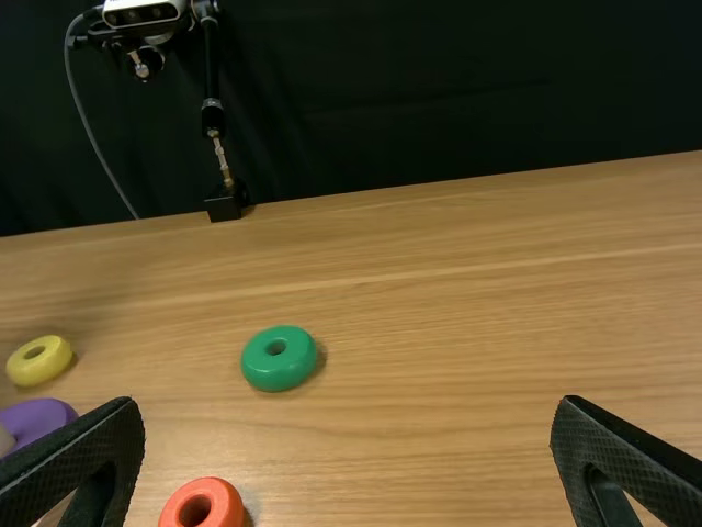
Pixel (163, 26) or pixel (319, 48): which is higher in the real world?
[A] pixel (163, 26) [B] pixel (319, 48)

A

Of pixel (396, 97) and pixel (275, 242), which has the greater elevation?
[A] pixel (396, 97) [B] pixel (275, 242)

A

